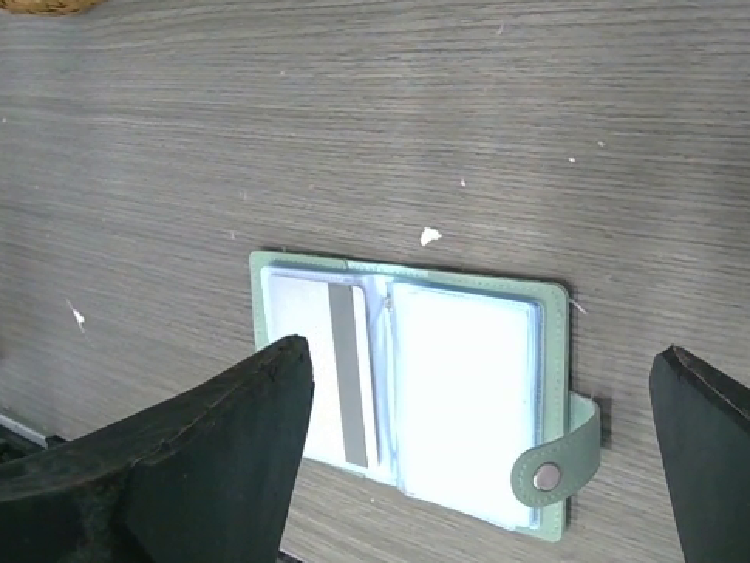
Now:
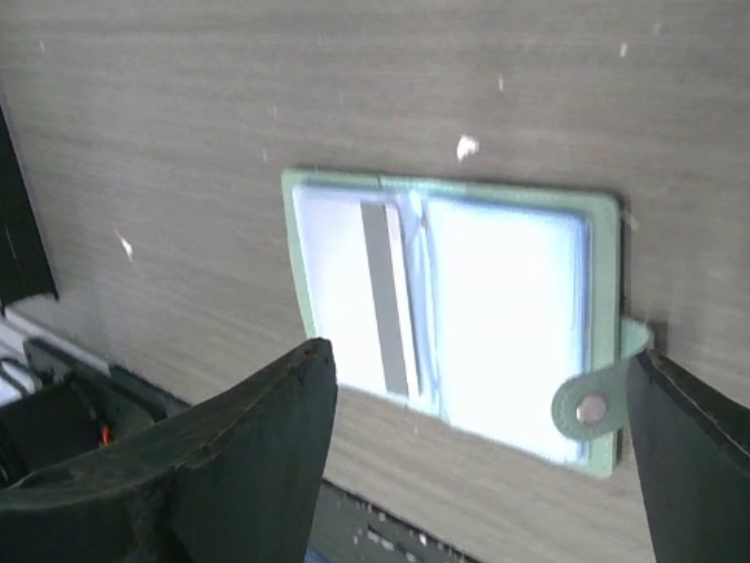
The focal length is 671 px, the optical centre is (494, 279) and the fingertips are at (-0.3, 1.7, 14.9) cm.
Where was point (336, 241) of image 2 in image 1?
[302, 318]
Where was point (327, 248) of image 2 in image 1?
[292, 324]
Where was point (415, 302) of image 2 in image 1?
[377, 378]
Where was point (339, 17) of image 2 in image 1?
[313, 114]
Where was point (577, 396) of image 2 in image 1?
[534, 465]
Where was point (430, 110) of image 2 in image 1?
[396, 201]
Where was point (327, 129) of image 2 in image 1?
[296, 213]
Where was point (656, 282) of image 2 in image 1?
[601, 361]
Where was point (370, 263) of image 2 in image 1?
[334, 340]
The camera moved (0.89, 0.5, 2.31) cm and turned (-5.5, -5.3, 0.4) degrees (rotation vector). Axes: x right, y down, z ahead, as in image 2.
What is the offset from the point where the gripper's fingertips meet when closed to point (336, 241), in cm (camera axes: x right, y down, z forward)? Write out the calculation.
In image 1: (302, 318)
Lens distortion: small
Corrected for the turn = (302, 318) rotated by (5.5, 5.3, -0.4) degrees = (368, 254)
Disparity in x = 368 - 336 = 32 px
Pixels from centre = 368 - 494 = -126 px
Depth = (focal length × move right - pixels from centre × move ahead) / disparity = (671 × 0.89 - (-126) × 2.31) / 32 = (597.19 - (-291.06)) / 32 = 888.25 / 32 = 27.8 cm
Right of the camera = (x - centre x) × depth / focal length = (336 - 494) × 27.8 / 671 = -6.5 cm
Down from the camera = (y - centre y) × depth / focal length = (241 - 279) × 27.8 / 671 = -1.6 cm
From the fingertips = (right, down, depth) - fingertips = (-6.5, -1.6, 27.8) - (-0.3, 1.7, 14.9) = (-6.2, -3.3, 12.9) cm
If I closed now, would that point be between the fingertips? no
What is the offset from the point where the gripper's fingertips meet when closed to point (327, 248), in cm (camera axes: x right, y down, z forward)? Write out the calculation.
In image 1: (292, 324)
Lens distortion: small
Corrected for the turn = (292, 324) rotated by (5.5, 5.3, -0.4) degrees = (358, 260)
Disparity in x = 358 - 327 = 31 px
Pixels from centre = 358 - 494 = -136 px
Depth = (focal length × move right - pixels from centre × move ahead) / disparity = (671 × 0.89 - (-136) × 2.31) / 31 = (597.19 - (-314.16)) / 31 = 911.35 / 31 = 29.4 cm
Right of the camera = (x - centre x) × depth / focal length = (327 - 494) × 29.4 / 671 = -7.3 cm
Down from the camera = (y - centre y) × depth / focal length = (248 - 279) × 29.4 / 671 = -1.4 cm
From the fingertips = (right, down, depth) - fingertips = (-7.3, -1.4, 29.4) - (-0.3, 1.7, 14.9) = (-7.0, -3.1, 14.5) cm
If I closed now, would that point be between the fingertips? no
